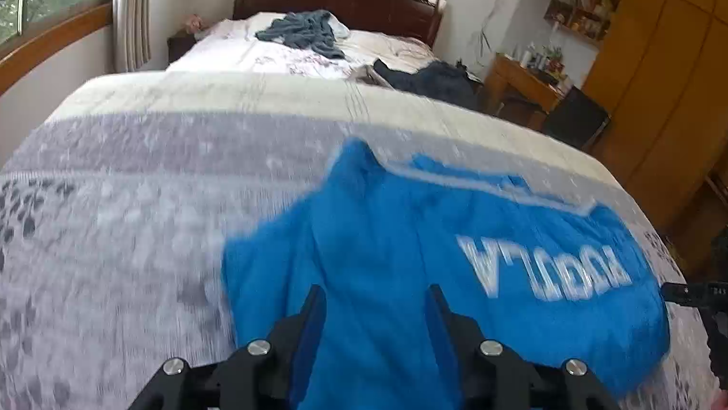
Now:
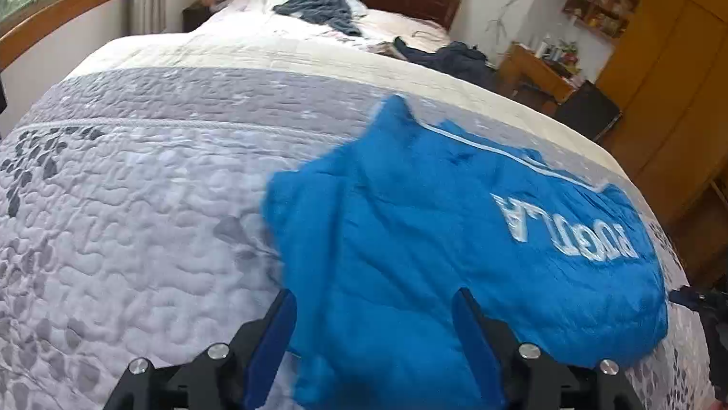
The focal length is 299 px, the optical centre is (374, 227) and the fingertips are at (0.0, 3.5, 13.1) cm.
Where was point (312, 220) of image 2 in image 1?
[263, 291]
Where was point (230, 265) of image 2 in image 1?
[194, 332]
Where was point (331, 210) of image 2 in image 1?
[279, 281]
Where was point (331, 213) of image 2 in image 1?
[279, 284]
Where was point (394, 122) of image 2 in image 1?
[352, 172]
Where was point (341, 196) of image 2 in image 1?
[290, 265]
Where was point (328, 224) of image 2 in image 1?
[281, 293]
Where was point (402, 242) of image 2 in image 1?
[353, 311]
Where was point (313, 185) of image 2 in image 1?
[263, 253]
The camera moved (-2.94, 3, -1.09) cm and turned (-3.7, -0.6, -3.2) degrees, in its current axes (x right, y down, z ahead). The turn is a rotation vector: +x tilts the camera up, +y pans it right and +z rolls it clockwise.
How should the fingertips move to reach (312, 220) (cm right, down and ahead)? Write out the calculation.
In image 1: (263, 291)
Lens distortion: too large to triangulate
Depth by eye ≈ 18.0 cm
Right of the camera = (x − centre x) × depth / focal length = (312 − 374) × 18.0 / 299 = -3.7 cm
Down from the camera = (y − centre y) × depth / focal length = (220 − 227) × 18.0 / 299 = -0.4 cm
Offset = (right, down, depth) − fingertips = (-3.7, -0.4, 18.0) − (0.0, 3.5, 13.1) = (-3.7, -3.9, 4.9) cm
Would closing now pinch that exact spot? no
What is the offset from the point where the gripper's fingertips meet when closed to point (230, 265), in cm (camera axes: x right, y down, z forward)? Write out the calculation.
In image 1: (194, 332)
Lens distortion: too large to triangulate
Depth by eye ≈ 19.7 cm
Right of the camera ≈ -10.5 cm
Down from the camera ≈ 2.8 cm
Offset = (right, down, depth) − fingertips = (-10.5, 2.8, 19.7) − (0.0, 3.5, 13.1) = (-10.5, -0.7, 6.6) cm
Would closing now pinch that exact spot? no
